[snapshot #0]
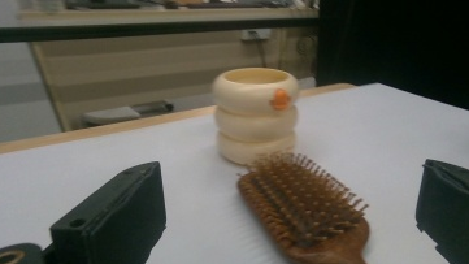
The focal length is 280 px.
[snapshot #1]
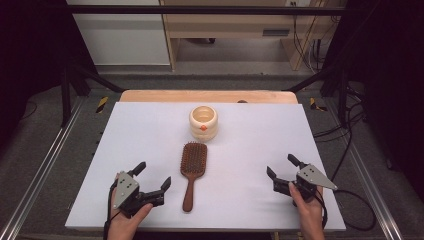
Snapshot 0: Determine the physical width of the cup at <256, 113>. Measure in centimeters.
9.5
